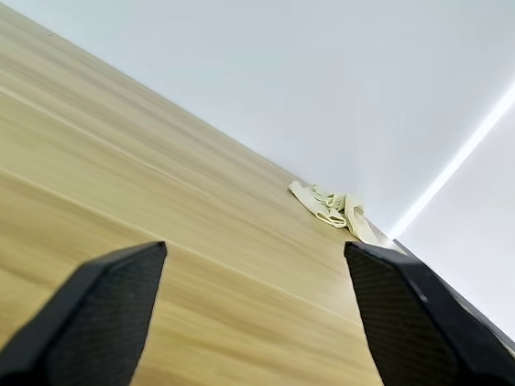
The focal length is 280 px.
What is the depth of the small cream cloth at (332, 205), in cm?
61.3
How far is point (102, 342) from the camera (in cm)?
6.2
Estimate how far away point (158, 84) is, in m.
0.561
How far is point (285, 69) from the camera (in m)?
0.583
